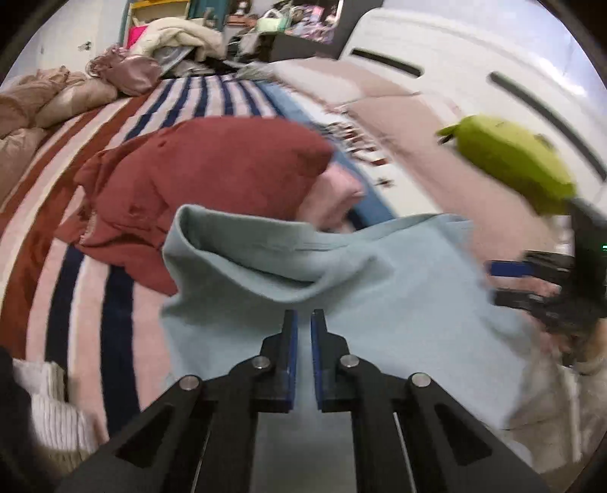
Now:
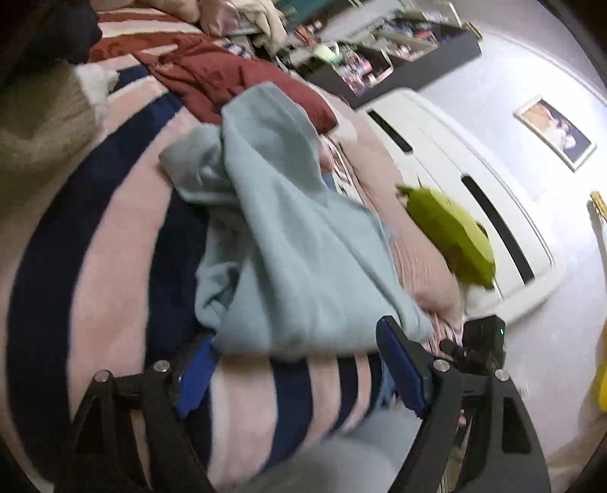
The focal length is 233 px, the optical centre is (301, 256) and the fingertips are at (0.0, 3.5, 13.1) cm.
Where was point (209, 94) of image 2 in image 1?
[146, 240]
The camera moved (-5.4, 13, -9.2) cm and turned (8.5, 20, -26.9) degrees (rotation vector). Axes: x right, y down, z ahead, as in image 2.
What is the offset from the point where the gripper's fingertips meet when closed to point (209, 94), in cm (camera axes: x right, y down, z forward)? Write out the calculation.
Match in image 1: (146, 240)
Lens distortion: large, but it has little effect on this depth
With the camera's turn undone = (146, 240) rotated by (-8.5, -20, 26.9) degrees = (25, 159)
Shift in x = 25 - 209 = -184 px
Pixels from centre = 25 - 301 = -276 px
Depth = (focal length * move right - pixels from centre * move ahead) / shift = (233 * (-5.4) - (-276) * (-9.2)) / (-184) = (-1258.2 - 2539.2) / (-184) = -3797.4 / (-184) = 20.6 cm
Right of the camera ≈ -10.6 cm
Down from the camera ≈ -18.7 cm
From the fingertips = (right, down, depth) - fingertips = (-10.6, -18.7, 20.6) - (0.0, 3.5, 13.1) = (-10.6, -22.2, 7.5) cm
Between the fingers? no
